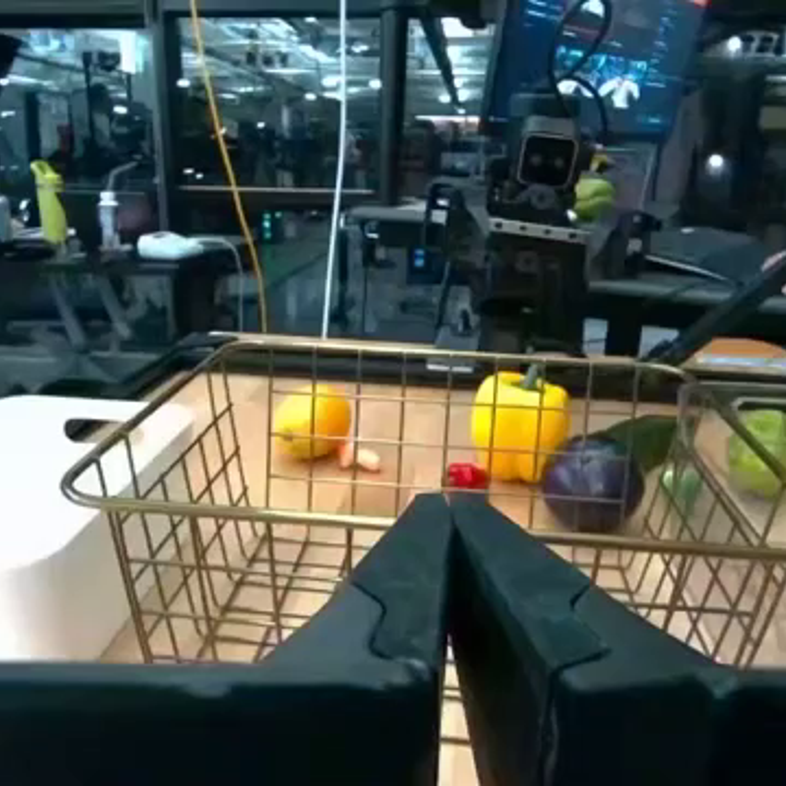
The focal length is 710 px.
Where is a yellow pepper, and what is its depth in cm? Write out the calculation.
Position in the image: (518, 405)
Edge pixels: (472, 426), (566, 426)
Apparent size = 566 - 472 = 94 px
Actual size ≈ 7.0 cm
Distance = focal length · actual size / apparent size = 710 · 7.0 / 94 = 52.9 cm
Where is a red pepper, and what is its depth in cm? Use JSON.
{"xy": [463, 472], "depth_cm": 51.8}
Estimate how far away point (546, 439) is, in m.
0.507
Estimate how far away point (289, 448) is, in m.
0.575
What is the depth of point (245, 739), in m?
0.035
